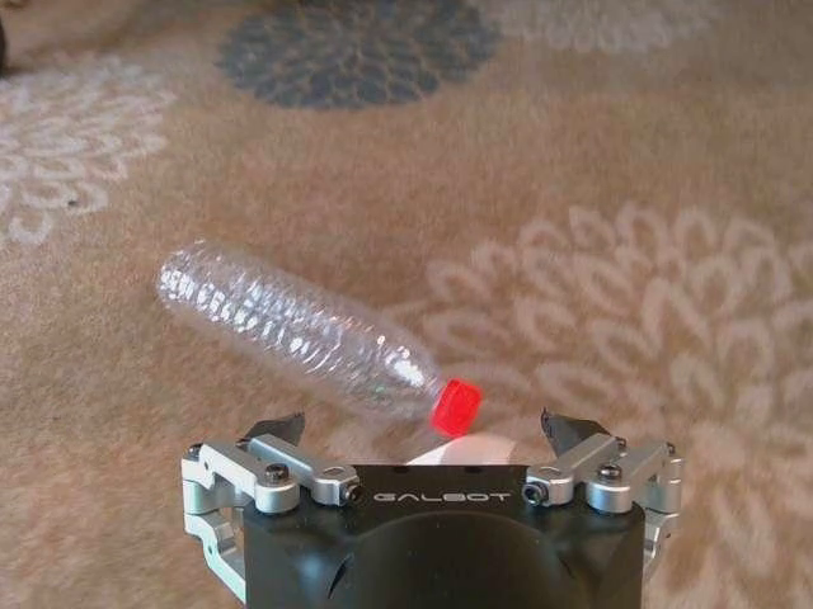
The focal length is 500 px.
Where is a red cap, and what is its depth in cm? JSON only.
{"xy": [456, 406], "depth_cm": 27.6}
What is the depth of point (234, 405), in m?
0.33
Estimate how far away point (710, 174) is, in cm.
45.8
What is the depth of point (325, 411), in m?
0.33
